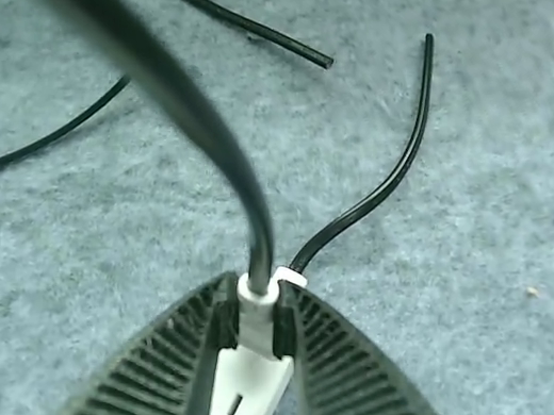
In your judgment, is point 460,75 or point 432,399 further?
point 460,75

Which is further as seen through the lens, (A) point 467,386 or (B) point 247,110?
(B) point 247,110

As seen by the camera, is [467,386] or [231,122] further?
[231,122]

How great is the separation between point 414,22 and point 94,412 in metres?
0.206

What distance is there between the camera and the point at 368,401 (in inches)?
3.38

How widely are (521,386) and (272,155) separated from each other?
122mm

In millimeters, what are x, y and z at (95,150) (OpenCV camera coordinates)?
(-80, -25, 214)

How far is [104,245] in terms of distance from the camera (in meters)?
0.195

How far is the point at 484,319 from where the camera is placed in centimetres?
16.3

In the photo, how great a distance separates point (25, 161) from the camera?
0.217 m

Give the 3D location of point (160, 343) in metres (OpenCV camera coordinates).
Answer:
(-0.024, 0.028, 0.099)

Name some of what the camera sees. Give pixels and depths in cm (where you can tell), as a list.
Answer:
- thinner black cable (392, 176)
- slotted white socket block (248, 382): 14.6 cm
- thick black lead (197, 125)

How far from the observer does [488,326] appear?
0.162m

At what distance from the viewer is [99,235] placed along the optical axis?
0.197m

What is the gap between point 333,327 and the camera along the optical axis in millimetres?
109

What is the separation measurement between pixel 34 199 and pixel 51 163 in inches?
0.70

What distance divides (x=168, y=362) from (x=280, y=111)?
138 millimetres

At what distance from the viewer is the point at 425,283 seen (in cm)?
17.1
